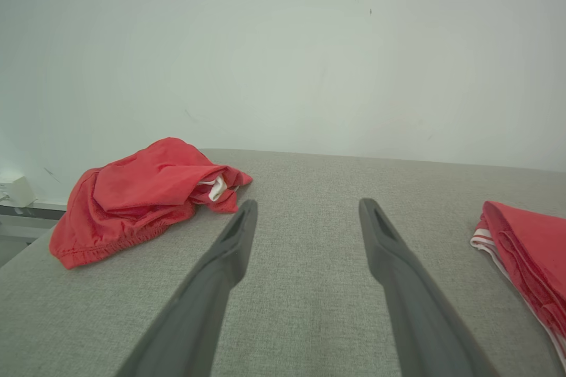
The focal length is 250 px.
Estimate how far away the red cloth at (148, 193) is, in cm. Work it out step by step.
Physical size: about 18.2 cm
Endpoints: (56, 226), (225, 166)
Size in pixels = sqrt((225 - 56)^2 + (226 - 166)^2) = 179 px
Depth = focal length * physical size / size in pixels = 250 * 18.2 / 179 = 25.4 cm
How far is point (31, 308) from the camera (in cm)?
19.9
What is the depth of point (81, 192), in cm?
25.3
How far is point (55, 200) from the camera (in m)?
0.767
